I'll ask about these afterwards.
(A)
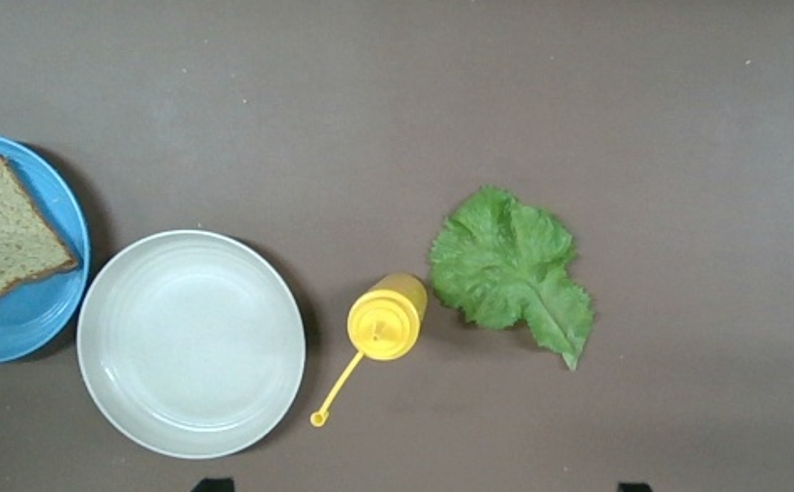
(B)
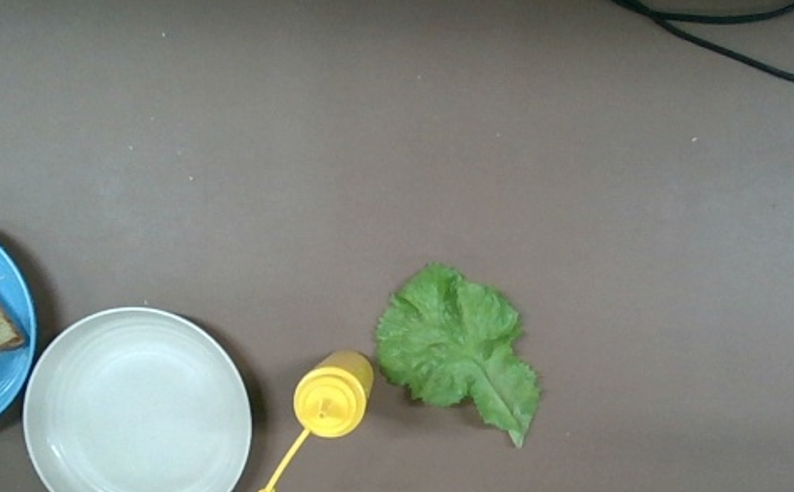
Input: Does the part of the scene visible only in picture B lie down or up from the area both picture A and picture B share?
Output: up
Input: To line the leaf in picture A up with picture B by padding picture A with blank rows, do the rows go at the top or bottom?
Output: top
